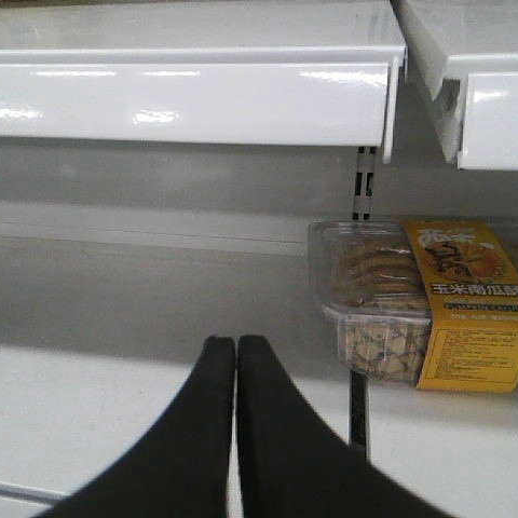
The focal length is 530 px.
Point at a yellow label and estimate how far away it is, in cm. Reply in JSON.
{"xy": [451, 308], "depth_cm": 39.5}
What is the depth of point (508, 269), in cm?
43.3
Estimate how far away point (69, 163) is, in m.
0.652
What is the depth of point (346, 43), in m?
0.207
